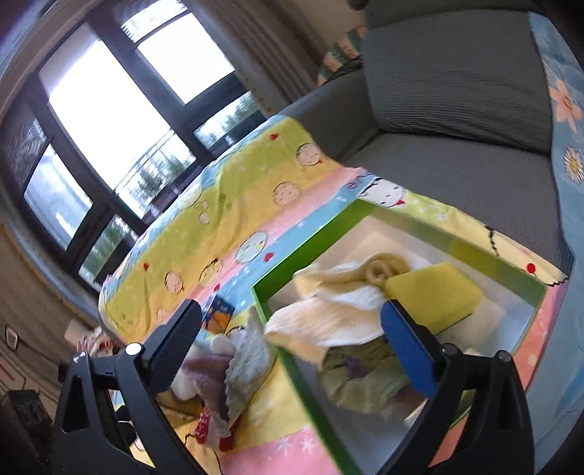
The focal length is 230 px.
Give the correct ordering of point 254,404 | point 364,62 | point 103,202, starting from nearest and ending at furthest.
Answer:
point 254,404 → point 364,62 → point 103,202

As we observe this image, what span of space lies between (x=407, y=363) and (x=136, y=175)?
1.46 m

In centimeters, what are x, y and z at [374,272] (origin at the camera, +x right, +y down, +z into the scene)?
(7.7, 3.1, 20.3)

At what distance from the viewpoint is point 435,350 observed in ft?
0.21

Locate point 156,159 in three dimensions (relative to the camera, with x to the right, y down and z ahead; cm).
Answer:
(-81.2, -47.3, 108.4)

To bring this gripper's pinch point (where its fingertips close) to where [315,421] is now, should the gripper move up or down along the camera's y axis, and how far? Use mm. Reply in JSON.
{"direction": "down", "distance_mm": 100}

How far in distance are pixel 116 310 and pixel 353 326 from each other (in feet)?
2.65

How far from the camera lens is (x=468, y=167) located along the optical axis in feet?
1.03

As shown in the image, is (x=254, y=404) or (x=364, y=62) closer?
(x=254, y=404)

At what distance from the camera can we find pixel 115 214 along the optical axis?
0.99 m

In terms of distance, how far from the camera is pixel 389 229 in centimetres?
28.5

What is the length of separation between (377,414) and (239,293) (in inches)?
13.30

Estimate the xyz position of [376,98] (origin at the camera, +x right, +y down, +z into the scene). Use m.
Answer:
(0.246, -0.416, 0.533)

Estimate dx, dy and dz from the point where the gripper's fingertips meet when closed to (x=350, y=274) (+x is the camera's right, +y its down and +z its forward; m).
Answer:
(0.052, -0.004, 0.073)

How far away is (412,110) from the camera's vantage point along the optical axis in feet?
1.45

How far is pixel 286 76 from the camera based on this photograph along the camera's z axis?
887mm

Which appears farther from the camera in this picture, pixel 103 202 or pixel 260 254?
pixel 103 202

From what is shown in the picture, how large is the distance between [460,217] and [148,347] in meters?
0.35

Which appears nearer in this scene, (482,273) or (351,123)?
(482,273)

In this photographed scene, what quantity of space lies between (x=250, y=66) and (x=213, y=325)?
3.558 feet

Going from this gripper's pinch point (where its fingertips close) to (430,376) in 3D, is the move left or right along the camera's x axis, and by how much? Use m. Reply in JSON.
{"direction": "right", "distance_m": 0.046}

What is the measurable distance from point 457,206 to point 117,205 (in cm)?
144.2

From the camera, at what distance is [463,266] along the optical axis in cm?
17.7

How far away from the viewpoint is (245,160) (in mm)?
578

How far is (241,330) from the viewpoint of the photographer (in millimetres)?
349

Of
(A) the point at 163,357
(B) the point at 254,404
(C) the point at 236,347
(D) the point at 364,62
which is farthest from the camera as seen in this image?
(D) the point at 364,62

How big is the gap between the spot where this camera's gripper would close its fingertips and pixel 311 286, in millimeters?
89
